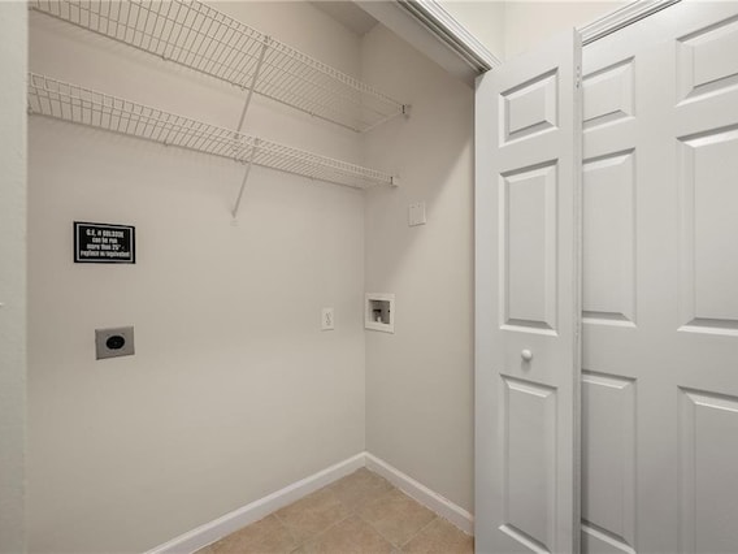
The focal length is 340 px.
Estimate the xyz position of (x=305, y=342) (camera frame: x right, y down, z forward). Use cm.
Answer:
(-34, 36, 186)

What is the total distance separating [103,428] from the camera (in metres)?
1.32

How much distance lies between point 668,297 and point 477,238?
633 millimetres

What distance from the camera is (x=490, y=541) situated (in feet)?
4.34

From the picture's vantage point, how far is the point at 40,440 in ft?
3.99

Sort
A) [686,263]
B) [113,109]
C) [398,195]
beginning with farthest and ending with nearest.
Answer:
[398,195] → [113,109] → [686,263]

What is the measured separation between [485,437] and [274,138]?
1689 millimetres

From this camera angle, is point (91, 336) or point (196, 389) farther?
point (196, 389)

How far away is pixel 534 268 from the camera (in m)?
1.17

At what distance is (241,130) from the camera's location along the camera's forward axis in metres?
1.60

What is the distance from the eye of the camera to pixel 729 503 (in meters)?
0.90

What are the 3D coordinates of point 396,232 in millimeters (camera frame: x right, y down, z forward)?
(163, -251, 1879)

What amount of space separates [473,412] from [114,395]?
4.83 feet

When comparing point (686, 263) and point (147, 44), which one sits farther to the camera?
point (147, 44)

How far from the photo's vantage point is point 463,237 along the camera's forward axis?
1556 mm

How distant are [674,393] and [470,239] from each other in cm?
89

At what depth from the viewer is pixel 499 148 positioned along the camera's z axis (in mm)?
1262

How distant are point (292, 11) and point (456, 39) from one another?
3.63ft

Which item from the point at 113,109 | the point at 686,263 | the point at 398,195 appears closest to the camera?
the point at 686,263

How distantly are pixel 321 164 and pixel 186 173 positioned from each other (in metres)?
0.58

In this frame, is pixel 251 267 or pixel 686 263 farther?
pixel 251 267

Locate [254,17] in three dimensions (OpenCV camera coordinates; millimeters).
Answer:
(-547, -1249, 1655)

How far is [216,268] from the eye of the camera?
156 centimetres
